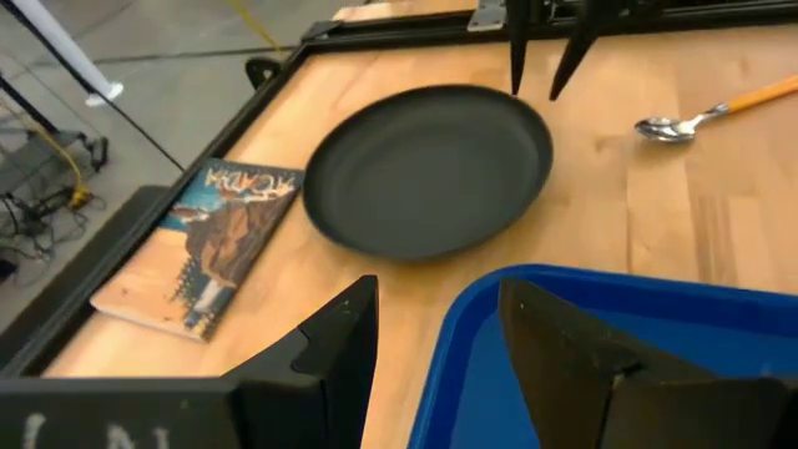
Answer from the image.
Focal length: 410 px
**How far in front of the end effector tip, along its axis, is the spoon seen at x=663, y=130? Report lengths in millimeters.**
approximately 294 mm

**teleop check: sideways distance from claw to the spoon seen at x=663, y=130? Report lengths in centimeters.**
right by 23.8 cm

